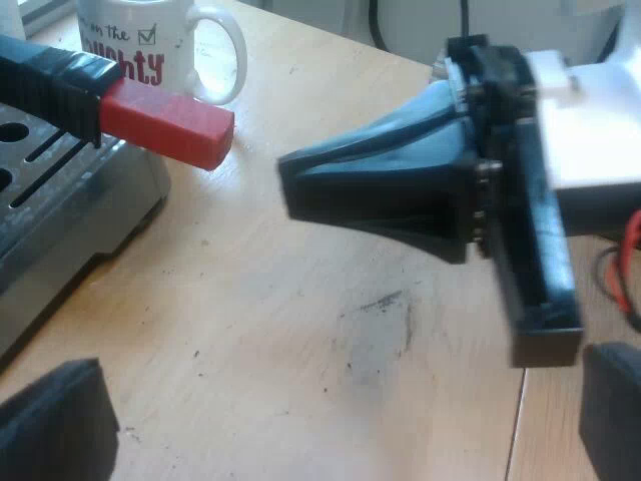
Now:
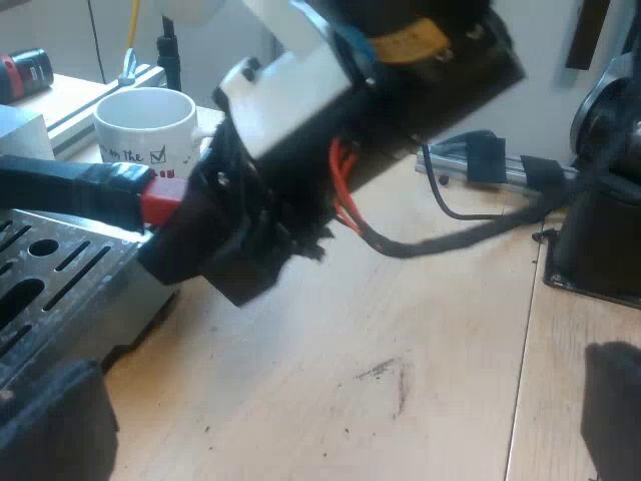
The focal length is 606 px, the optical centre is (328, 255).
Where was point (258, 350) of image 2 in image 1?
[254, 270]
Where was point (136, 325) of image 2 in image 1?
[118, 231]
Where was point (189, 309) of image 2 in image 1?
[177, 218]
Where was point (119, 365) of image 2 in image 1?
[97, 275]
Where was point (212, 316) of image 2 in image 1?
[203, 228]
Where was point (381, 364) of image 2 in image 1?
[387, 296]
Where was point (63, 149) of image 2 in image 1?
[35, 18]
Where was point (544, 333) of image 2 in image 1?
hidden
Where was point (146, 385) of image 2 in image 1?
[128, 300]
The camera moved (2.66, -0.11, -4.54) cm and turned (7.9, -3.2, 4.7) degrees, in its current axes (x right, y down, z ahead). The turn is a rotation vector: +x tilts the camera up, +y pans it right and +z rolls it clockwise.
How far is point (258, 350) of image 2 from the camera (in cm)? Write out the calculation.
Match in image 1: (254, 270)
Lens distortion: small
Without the rotation = (254, 270) rotated by (-7.9, 3.2, -4.7) degrees = (292, 359)
Shift in x = 292 - 258 = 34 px
Pixels from centre = 292 - 328 = -36 px
Depth = (focal length * move right - pixels from centre * move ahead) / shift = (606 * 2.66 - (-36) * (-4.54)) / 34 = (1611.96 - 163.44) / 34 = 1448.52 / 34 = 42.6 cm
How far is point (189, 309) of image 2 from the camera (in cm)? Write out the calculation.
Match in image 1: (177, 218)
Lens distortion: small
Without the rotation = (177, 218) rotated by (-7.9, 3.2, -4.7) degrees = (213, 313)
Shift in x = 213 - 189 = 24 px
Pixels from centre = 213 - 328 = -115 px
Depth = (focal length * move right - pixels from centre * move ahead) / shift = (606 * 2.66 - (-115) * (-4.54)) / 24 = (1611.96 - 522.1) / 24 = 1089.86 / 24 = 45.4 cm
